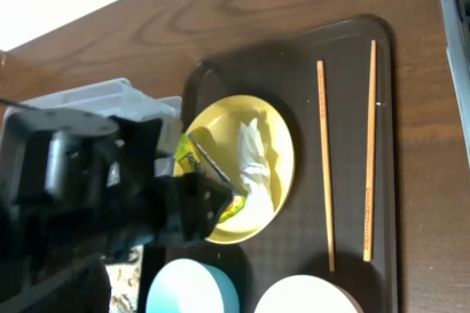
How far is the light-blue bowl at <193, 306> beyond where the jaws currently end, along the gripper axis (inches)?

About 10.2in

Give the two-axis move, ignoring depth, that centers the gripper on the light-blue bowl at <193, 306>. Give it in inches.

Left: 4.5in, down: 11.3in

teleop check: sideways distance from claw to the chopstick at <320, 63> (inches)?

Right: 1.5in

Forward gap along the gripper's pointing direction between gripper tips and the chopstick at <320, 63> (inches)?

About 14.8in

